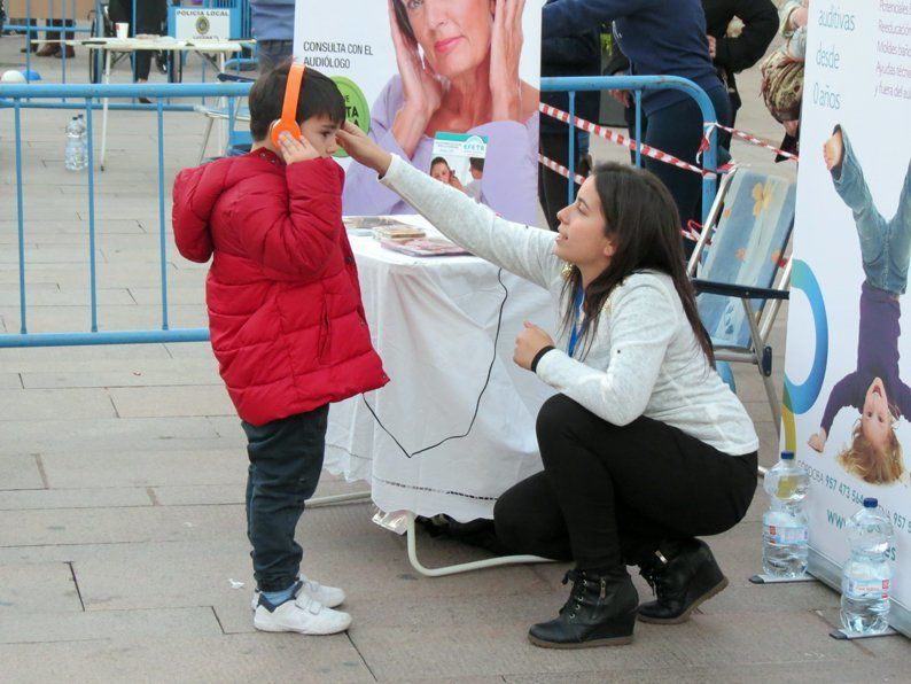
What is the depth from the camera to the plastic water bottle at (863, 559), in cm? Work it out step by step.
Opposite edges: (870, 497), (864, 637)
Actual size across the view: about 35.7 cm
Apparent size = sqrt((870 - 864)^2 + (637 - 497)^2) = 140 px
Focal length: about 1430 px
Distance from the camera = focal length * actual size / apparent size = 1430 * 35.7 / 140 = 364.7 cm
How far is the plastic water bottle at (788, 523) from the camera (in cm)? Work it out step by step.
Opposite edges: (786, 450), (784, 580)
Actual size across the view: about 36.8 cm
Apparent size = sqrt((786 - 784)^2 + (580 - 450)^2) = 130 px
Distance from the camera = focal length * actual size / apparent size = 1430 * 36.8 / 130 = 404.8 cm
